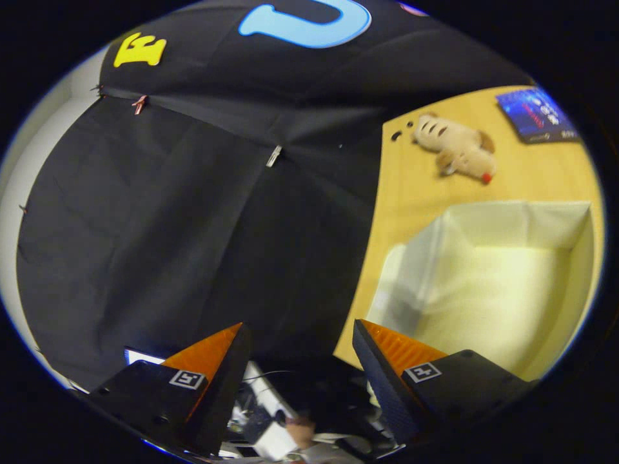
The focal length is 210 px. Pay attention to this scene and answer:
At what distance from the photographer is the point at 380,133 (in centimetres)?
74.7

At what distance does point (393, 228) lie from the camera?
50.3cm

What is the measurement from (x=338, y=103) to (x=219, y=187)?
22.98 inches

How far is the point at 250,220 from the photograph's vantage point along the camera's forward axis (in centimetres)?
80.4

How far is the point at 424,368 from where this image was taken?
0.204 feet

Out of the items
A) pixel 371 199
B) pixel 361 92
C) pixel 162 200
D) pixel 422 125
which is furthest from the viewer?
pixel 371 199

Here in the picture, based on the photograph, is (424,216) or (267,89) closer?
(424,216)

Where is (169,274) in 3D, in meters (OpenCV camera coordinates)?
(-0.516, 0.178, 0.647)

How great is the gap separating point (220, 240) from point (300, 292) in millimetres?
402

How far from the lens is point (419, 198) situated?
0.455m

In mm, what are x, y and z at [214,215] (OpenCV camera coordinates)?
(-360, -75, 747)

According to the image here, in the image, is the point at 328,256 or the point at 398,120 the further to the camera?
the point at 328,256

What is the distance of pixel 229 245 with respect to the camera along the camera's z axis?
2.514ft

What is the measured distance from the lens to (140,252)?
1.943 ft

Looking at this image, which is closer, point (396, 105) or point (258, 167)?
point (396, 105)

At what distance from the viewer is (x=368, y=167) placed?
3.014 feet

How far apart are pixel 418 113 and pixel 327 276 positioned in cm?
80.6

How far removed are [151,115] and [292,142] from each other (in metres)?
0.686

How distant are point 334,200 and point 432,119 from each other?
60.0 cm

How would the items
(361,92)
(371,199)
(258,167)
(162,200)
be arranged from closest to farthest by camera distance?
(361,92), (162,200), (258,167), (371,199)

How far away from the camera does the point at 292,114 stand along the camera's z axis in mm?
714

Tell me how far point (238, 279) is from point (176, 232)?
0.319 metres

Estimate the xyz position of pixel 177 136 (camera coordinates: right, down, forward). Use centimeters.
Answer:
(-53.6, -46.3, 66.4)
